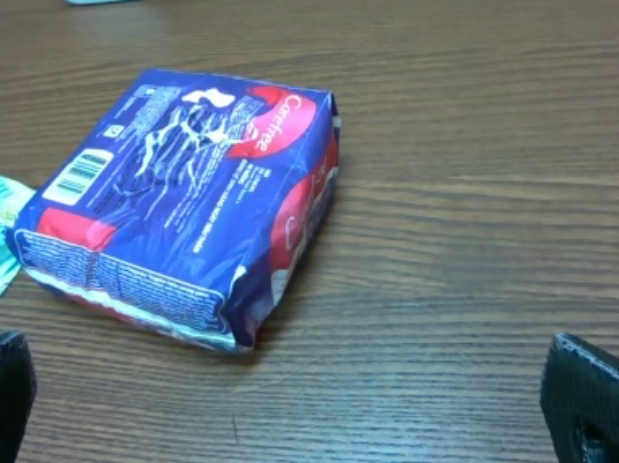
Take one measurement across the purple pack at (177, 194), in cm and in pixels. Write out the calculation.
Actual size ≈ 12.9 cm
Edges: (128, 319), (225, 76)
Apparent size = √((225 - 128)² + (319 - 76)²) = 262 px
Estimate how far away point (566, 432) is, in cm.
8.7
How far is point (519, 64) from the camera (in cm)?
34.7
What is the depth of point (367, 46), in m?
0.383
